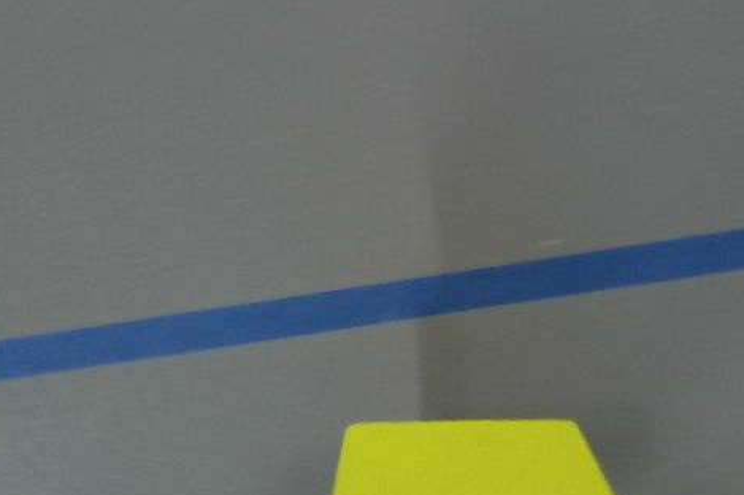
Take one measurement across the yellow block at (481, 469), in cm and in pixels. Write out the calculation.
Actual size: about 4.9 cm
Opposite edges: (338, 469), (598, 469)
Size in pixels = 598 - 338 = 260 px
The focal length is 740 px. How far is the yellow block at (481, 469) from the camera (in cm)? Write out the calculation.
Distance = focal length * actual size / size in pixels = 740 * 4.9 / 260 = 13.9 cm
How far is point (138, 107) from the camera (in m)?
0.174
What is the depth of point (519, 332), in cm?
18.0
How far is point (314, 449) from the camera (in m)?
0.184
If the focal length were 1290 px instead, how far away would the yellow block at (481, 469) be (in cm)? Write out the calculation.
Distance = focal length * actual size / size in pixels = 1290 * 4.9 / 260 = 24.3 cm
